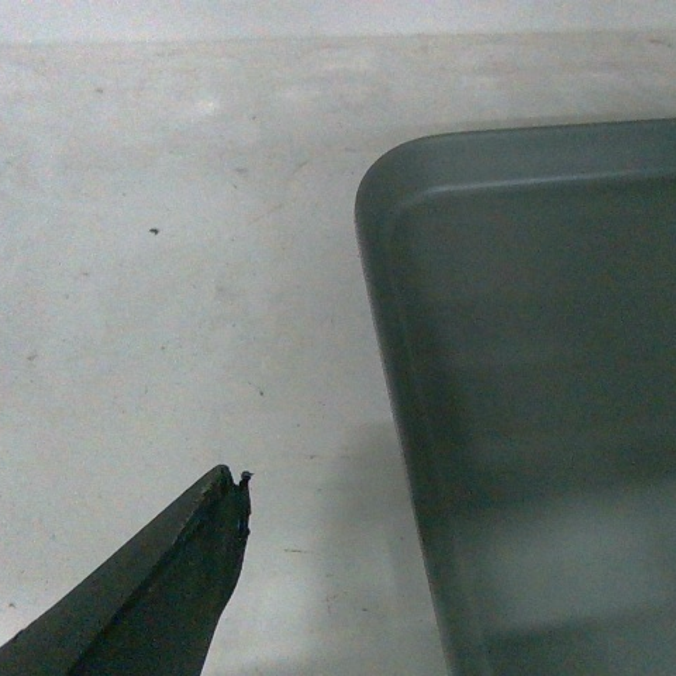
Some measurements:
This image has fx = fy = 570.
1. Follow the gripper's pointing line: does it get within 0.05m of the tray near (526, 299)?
Yes.
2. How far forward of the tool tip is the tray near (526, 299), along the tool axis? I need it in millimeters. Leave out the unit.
75
